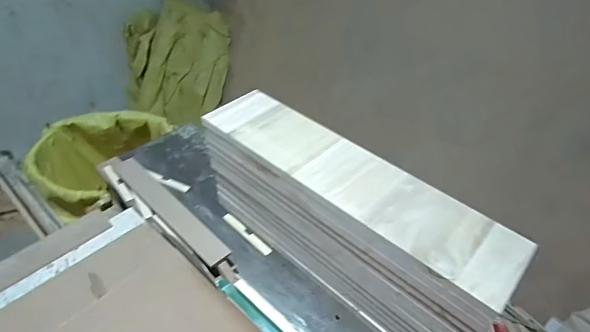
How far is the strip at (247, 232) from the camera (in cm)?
83.2
